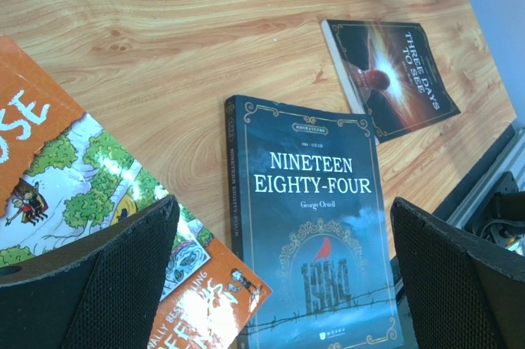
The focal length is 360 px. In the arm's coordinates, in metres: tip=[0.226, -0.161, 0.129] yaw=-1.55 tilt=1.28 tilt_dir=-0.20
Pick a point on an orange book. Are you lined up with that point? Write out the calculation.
Orange book: at (34, 179)
Where the gripper would land if lowered vertically: (204, 227)
Offset right in the picture ≈ -0.086 m
Offset up in the picture ≈ 0.016 m
Picture right, in the arm's axes = (cos(yaw), sin(yaw)) = (cos(-1.55), sin(-1.55)) = (0.021, -1.000)
Picture up, in the arm's axes = (-sin(yaw), cos(yaw)) = (1.000, 0.021)
Move = offset right × picture right + offset up × picture up = -0.086 × (0.021, -1.000) + 0.016 × (1.000, 0.021) = (0.014, 0.086) m
Goal = tip + move = (0.226, -0.161) + (0.014, 0.086) = (0.240, -0.075) m
Distance to move = √(0.014² + 0.086²) = 0.087 m
Lined up (within 0.02 m)? 0.087 ≥ 0.02, so no
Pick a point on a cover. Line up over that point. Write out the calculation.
Cover: at (309, 227)
Where the gripper would land if lowered vertically: (204, 227)
Offset right in the picture ≈ 0.103 m
Offset up in the picture ≈ 0.014 m
Picture right, in the arm's axes = (cos(yaw), sin(yaw)) = (cos(-1.55), sin(-1.55)) = (0.021, -1.000)
Picture up, in the arm's axes = (-sin(yaw), cos(yaw)) = (1.000, 0.021)
Move = offset right × picture right + offset up × picture up = 0.103 × (0.021, -1.000) + 0.014 × (1.000, 0.021) = (0.016, -0.103) m
Goal = tip + move = (0.226, -0.161) + (0.016, -0.103) = (0.242, -0.264) m
Distance to move = √(0.016² + (-0.103)²) = 0.104 m
Lined up before the move (within 0.02 m)? 0.104 ≥ 0.02, so no
